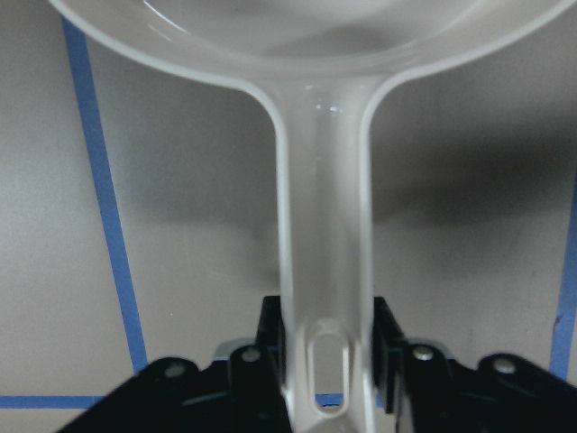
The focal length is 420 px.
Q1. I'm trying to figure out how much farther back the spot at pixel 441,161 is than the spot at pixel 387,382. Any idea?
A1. 81mm

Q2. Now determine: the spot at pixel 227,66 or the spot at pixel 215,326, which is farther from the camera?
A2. The spot at pixel 215,326

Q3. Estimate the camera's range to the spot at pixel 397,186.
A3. 208mm

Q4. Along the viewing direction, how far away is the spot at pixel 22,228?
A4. 225mm

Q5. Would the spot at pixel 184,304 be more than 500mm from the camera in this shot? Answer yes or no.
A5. No

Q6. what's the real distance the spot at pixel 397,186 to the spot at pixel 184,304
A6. 131mm

